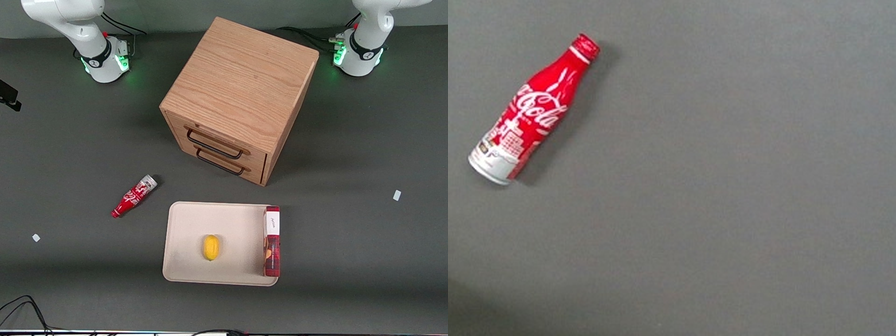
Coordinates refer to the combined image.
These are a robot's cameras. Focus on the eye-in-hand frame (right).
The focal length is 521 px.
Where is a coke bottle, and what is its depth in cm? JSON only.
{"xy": [533, 109], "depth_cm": 54.6}
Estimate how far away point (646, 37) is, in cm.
58.7
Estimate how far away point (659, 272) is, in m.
0.634
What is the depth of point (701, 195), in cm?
61.8
